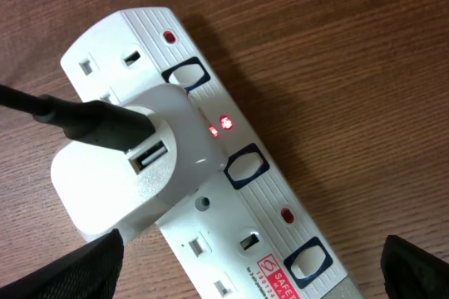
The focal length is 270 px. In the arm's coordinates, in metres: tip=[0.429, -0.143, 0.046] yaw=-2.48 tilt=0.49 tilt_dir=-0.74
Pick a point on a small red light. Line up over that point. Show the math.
Small red light: at (169, 36)
Going straight down, the gripper lands at: (258, 226)
Offset right in the picture ~ -0.048 m
Offset up in the picture ~ 0.096 m
Picture right, in the arm's axes = (cos(yaw), sin(yaw)) = (cos(-2.48), sin(-2.48)) = (-0.789, -0.614)
Picture up, in the arm's axes = (-sin(yaw), cos(yaw)) = (0.614, -0.789)
Move = offset right * picture right + offset up * picture up = -0.048 * (-0.789, -0.614) + 0.096 * (0.614, -0.789) = (0.097, -0.046) m
New position = tip + move = (0.429, -0.143) + (0.097, -0.046) = (0.526, -0.189) m
Distance to move = sqrt(0.097**2 + (-0.046)**2) = 0.107 m
Already lined up (within 0.02 m)? 0.107 >= 0.02, so no
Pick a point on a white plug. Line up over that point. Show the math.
White plug: at (119, 188)
Going straight down, the gripper lands at: (258, 226)
Offset right in the picture ~ -0.050 m
Offset up in the picture ~ 0.020 m
Picture right, in the arm's axes = (cos(yaw), sin(yaw)) = (cos(-2.48), sin(-2.48)) = (-0.789, -0.614)
Picture up, in the arm's axes = (-sin(yaw), cos(yaw)) = (0.614, -0.789)
Move = offset right * picture right + offset up * picture up = -0.050 * (-0.789, -0.614) + 0.020 * (0.614, -0.789) = (0.052, 0.015) m
New position = tip + move = (0.429, -0.143) + (0.052, 0.015) = (0.481, -0.128) m
Distance to move = sqrt(0.052**2 + 0.015**2) = 0.054 m
Already lined up (within 0.02 m)? 0.054 >= 0.02, so no
